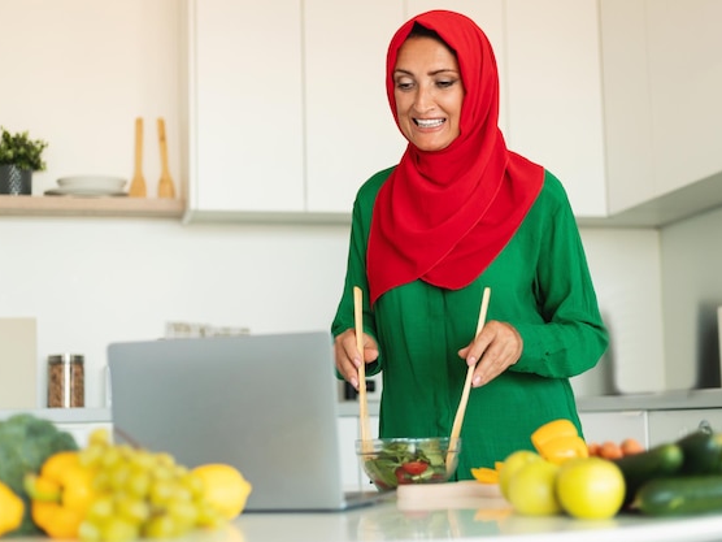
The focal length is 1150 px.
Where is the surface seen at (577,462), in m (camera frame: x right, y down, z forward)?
(0.22, 0.19, 1.17)

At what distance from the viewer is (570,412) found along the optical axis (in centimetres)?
219

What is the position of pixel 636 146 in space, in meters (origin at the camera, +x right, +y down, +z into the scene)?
(0.90, -0.41, 3.75)

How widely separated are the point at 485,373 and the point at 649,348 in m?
2.60

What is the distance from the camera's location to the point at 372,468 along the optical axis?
5.28ft

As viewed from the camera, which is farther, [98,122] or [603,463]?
[98,122]

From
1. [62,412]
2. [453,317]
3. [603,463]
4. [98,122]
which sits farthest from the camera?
[98,122]

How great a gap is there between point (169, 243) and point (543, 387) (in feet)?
6.90

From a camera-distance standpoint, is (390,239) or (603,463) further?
(390,239)

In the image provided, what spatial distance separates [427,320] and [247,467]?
91 centimetres

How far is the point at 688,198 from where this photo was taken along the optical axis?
370 cm

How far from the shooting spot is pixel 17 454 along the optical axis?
1154mm

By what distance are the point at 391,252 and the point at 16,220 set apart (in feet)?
6.67

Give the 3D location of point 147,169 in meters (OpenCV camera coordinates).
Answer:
(-0.74, -0.35, 4.00)

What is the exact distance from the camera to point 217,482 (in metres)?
1.19

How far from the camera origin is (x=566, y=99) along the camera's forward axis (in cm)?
398

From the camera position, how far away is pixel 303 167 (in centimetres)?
377

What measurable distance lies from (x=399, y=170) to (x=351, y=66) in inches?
60.7

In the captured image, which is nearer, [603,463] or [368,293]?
[603,463]

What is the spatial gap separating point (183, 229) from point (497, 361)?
2329 mm

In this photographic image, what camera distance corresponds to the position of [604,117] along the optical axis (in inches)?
157

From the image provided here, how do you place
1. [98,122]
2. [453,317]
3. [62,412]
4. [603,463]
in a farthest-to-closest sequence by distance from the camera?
[98,122], [62,412], [453,317], [603,463]

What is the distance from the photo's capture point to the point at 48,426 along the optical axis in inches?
48.0
